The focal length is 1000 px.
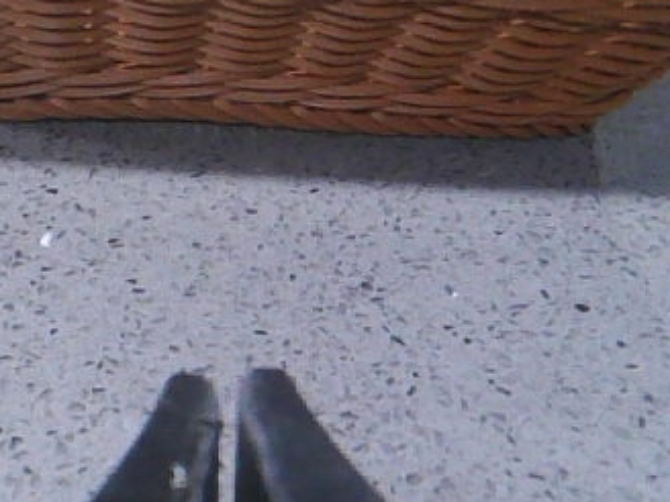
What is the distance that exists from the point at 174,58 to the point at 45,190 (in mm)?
43

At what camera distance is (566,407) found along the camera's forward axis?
19.6cm

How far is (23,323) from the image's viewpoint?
19.1cm

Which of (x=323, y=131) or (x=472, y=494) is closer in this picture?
(x=472, y=494)

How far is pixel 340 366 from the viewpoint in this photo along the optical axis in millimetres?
195

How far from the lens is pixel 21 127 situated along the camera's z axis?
0.807ft

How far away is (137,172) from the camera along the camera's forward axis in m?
0.24

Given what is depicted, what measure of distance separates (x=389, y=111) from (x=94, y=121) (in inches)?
2.97

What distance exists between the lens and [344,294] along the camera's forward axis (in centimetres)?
21.3

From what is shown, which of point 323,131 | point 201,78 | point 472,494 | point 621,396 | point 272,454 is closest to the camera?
point 272,454

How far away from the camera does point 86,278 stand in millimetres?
204

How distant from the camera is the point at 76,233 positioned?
0.21 metres

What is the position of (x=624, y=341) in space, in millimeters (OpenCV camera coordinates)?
(58, 18, 214)

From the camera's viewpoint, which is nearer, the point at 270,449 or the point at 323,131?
the point at 270,449

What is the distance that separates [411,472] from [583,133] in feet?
0.45

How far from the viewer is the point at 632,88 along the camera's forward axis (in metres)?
0.26

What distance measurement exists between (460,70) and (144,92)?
0.251 feet

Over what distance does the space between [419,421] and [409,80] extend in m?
0.09

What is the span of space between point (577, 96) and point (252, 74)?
82 mm

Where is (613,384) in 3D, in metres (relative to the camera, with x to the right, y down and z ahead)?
(0.053, 0.026, 0.203)

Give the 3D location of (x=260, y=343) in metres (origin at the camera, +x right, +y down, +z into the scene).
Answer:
(-0.015, 0.018, 0.197)

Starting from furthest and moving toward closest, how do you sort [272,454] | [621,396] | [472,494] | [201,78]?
[201,78]
[621,396]
[472,494]
[272,454]

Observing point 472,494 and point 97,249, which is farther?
point 97,249
